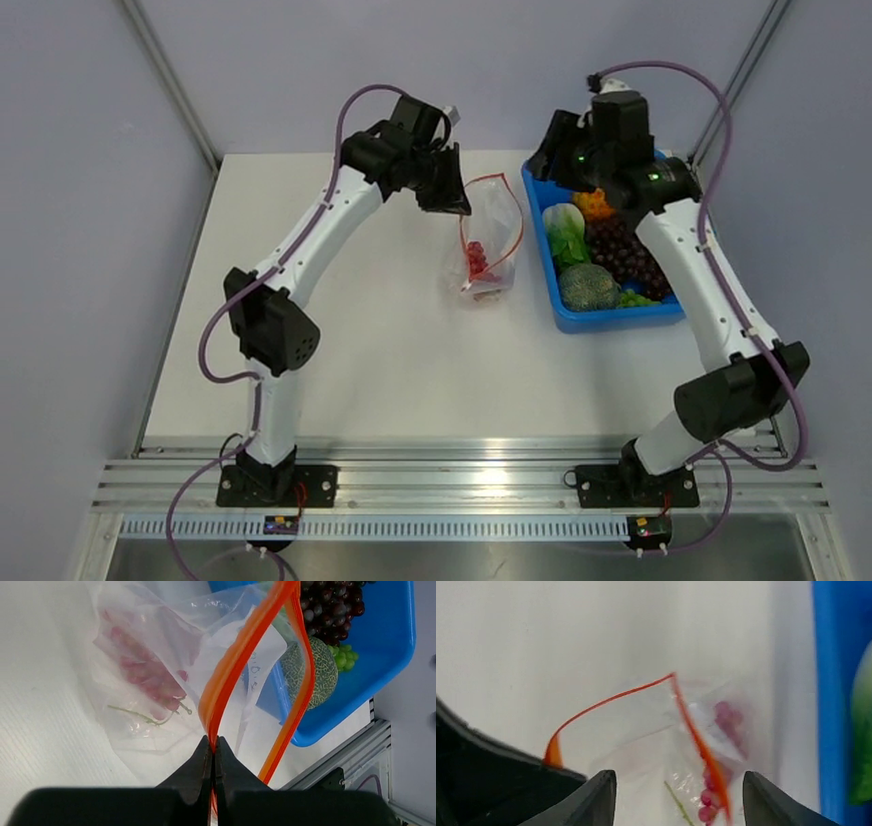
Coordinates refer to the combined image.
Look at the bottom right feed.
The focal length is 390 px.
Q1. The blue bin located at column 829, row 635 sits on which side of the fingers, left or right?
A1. right

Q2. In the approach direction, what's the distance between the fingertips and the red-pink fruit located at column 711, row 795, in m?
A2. 0.159 m

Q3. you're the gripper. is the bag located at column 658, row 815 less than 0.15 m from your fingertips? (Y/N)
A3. N

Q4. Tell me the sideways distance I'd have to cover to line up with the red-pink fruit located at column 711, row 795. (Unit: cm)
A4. right by 3.6 cm

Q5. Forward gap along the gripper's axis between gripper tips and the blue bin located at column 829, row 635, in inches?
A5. 7.0 in

